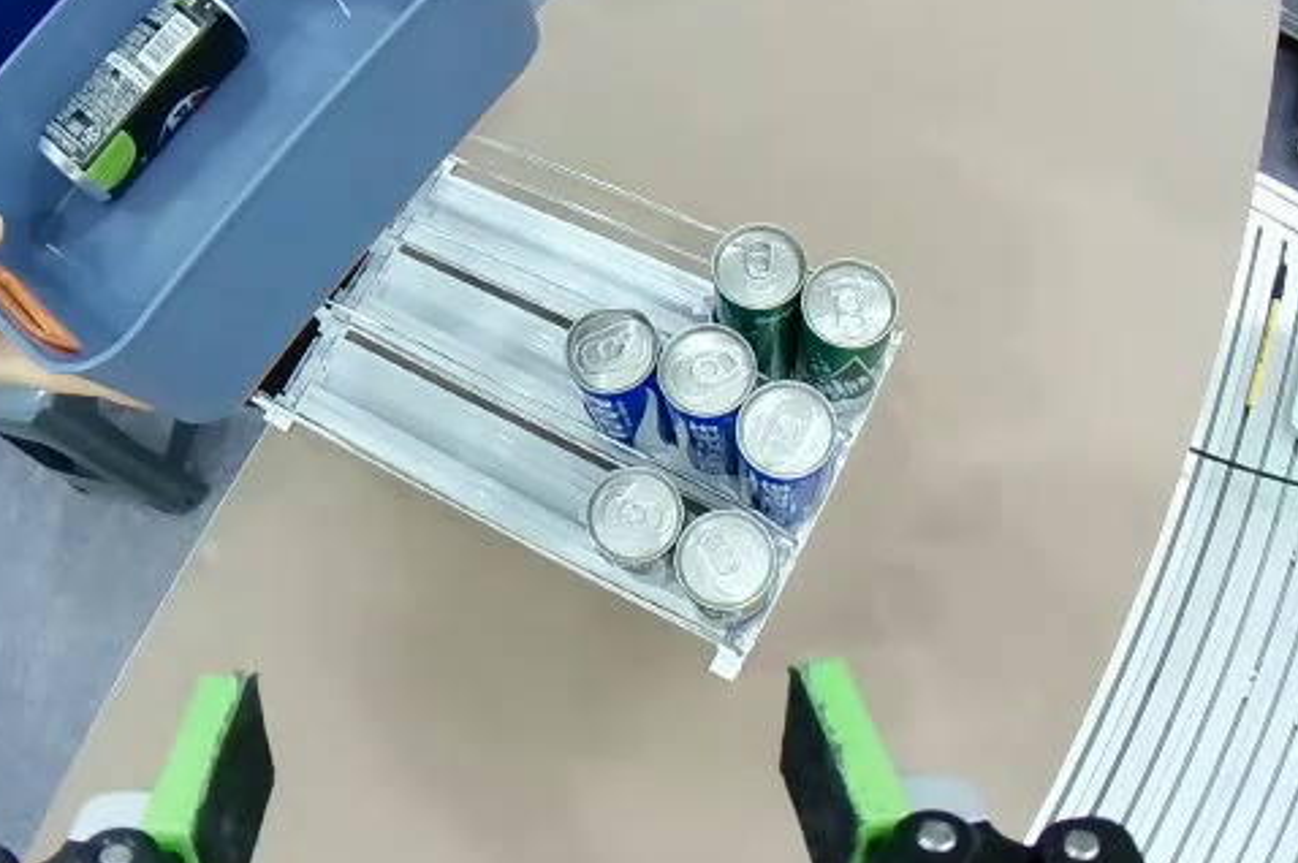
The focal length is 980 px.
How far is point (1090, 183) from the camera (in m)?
0.631
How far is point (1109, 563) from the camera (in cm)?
54.9
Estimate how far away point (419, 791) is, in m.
0.599
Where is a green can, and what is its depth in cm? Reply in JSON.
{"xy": [756, 264], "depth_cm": 51.5}
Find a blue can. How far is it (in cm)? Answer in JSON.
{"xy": [786, 430], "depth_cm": 48.2}
